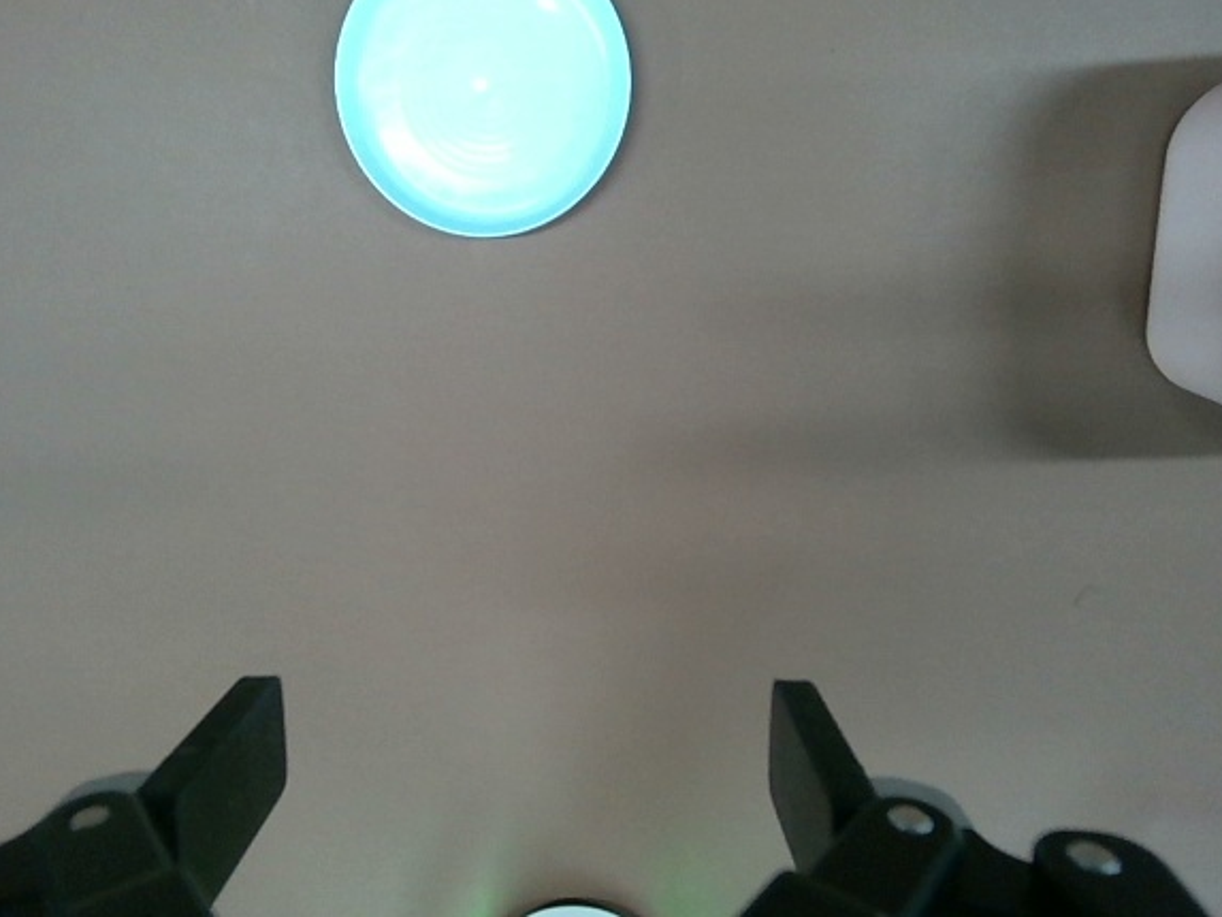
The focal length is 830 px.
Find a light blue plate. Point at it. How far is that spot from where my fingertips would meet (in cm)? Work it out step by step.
Where the fingertips would meet: at (526, 726), depth ≈ 16.4 cm
Light blue plate: at (483, 75), depth ≈ 52.1 cm
Ahead = object depth − fingertip depth = 52.1 − 16.4 = 35.7 cm
Right of the fingertips ≈ -5.0 cm
Down from the fingertips ≈ -27.7 cm
Total distance = √(ahead² + right² + down²) = √(35.7² + (-5.0)² + (-27.7)²) = 45.5 cm
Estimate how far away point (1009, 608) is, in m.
0.599
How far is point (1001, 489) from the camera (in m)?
0.578
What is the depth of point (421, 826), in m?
0.661
